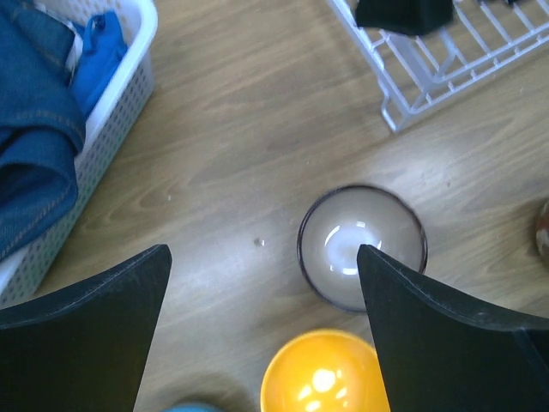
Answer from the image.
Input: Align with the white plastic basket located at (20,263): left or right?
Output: Left
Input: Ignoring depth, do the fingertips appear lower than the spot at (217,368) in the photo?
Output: No
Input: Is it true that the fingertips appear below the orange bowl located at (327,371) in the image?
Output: No
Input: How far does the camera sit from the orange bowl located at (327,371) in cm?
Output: 31.5 centimetres
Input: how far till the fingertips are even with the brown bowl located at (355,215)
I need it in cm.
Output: 14.2 centimetres
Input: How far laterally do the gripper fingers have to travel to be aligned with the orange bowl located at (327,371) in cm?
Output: Right: 5.4 centimetres
